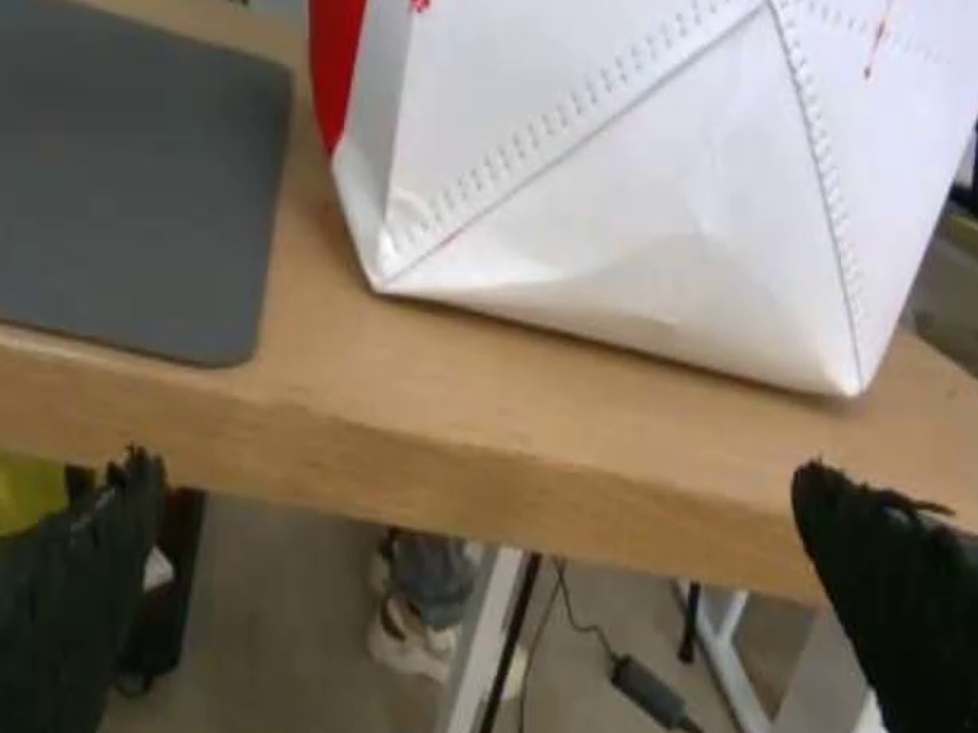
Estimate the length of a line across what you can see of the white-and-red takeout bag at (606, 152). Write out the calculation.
Physical span: about 21.0 cm
Endpoints: (330, 152), (961, 152)
Span in pixels = 961 - 330 = 631 px
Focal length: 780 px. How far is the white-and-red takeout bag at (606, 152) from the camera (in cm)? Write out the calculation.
Distance = focal length * physical span / span in pixels = 780 * 21.0 / 631 = 26.0 cm
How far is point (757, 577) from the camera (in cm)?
20.7
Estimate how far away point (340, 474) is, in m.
0.189
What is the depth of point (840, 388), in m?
0.277
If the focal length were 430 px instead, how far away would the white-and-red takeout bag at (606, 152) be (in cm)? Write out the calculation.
Distance = focal length * physical span / span in pixels = 430 * 21.0 / 631 = 14.3 cm
